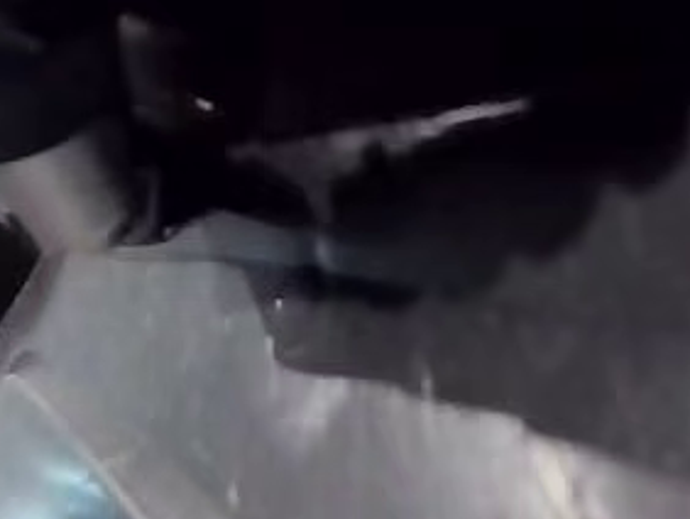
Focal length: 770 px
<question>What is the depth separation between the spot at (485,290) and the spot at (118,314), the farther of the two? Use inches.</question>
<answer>Approx. 2.1 inches</answer>
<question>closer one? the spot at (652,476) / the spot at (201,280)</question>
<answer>The spot at (652,476)</answer>
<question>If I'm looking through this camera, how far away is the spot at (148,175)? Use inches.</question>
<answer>Approx. 3.4 inches</answer>
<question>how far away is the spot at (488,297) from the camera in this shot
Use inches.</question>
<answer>Approx. 2.8 inches</answer>
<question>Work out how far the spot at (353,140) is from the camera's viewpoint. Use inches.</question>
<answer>Approx. 3.3 inches</answer>
